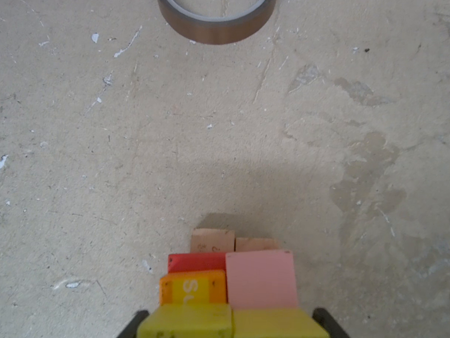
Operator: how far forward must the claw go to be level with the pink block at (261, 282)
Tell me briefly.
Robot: Approx. 1.5 cm.
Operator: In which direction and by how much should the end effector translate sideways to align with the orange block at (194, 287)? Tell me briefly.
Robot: 1.4 cm to the left, approximately.
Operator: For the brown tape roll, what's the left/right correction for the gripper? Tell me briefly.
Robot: Something like 1.3 cm to the left.
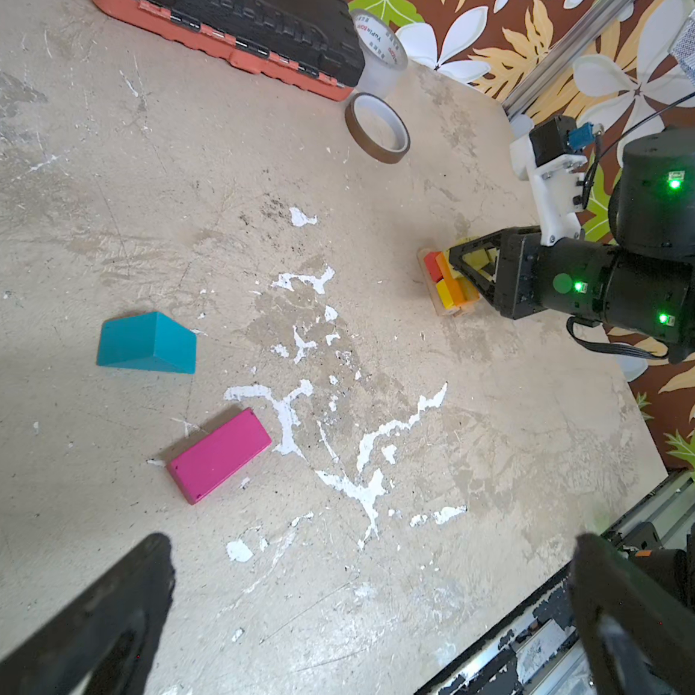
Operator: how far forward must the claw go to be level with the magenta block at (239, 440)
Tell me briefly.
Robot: Approx. 15.3 cm.
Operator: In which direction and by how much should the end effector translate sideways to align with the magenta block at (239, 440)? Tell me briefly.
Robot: 8.7 cm to the left, approximately.
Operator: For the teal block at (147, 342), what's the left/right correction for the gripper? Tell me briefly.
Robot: Something like 13.8 cm to the left.
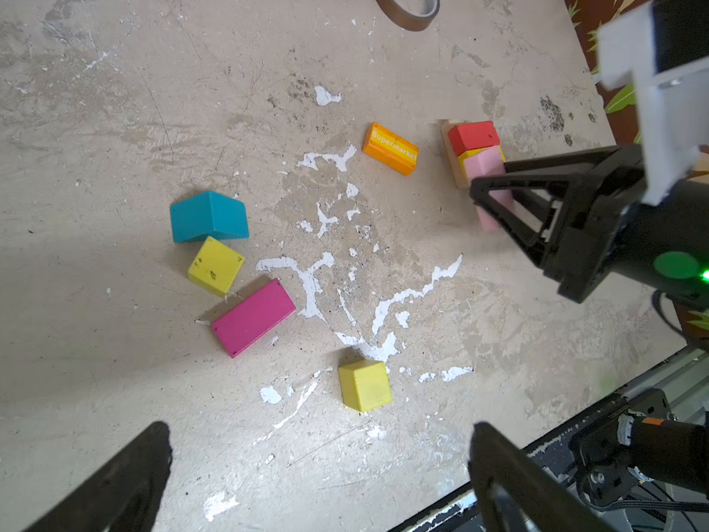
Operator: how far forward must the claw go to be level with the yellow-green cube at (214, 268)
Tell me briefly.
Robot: Approx. 13.2 cm.
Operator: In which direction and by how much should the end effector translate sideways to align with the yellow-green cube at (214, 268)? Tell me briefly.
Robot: 7.2 cm to the left, approximately.
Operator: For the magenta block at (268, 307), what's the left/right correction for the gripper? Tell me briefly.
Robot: Something like 3.8 cm to the left.
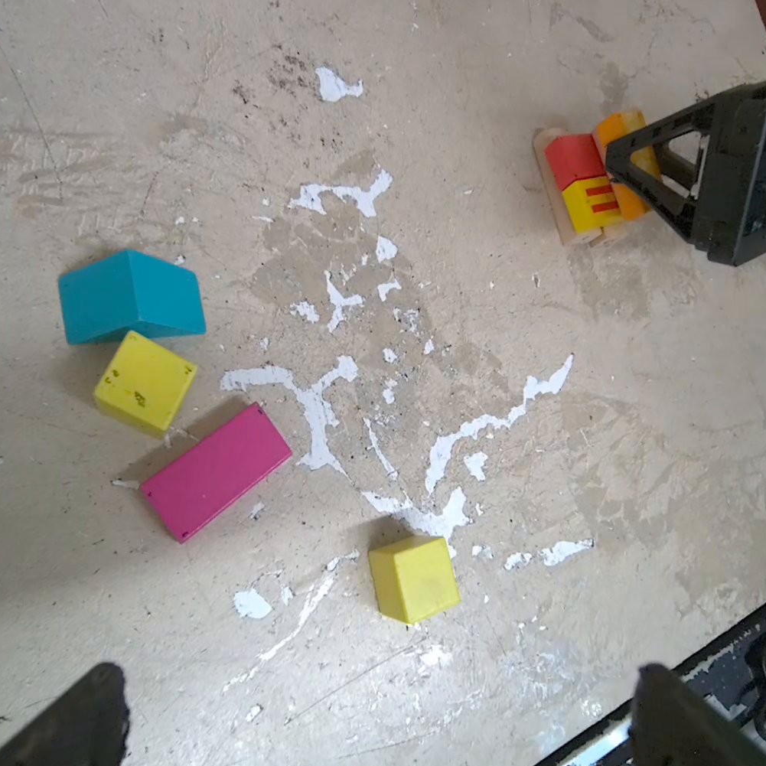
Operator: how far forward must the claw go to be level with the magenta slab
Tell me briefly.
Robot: Approx. 12.3 cm.
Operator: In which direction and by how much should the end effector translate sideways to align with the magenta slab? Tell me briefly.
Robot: 7.4 cm to the left, approximately.
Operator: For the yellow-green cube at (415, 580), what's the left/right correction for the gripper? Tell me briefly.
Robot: Something like 1.9 cm to the right.
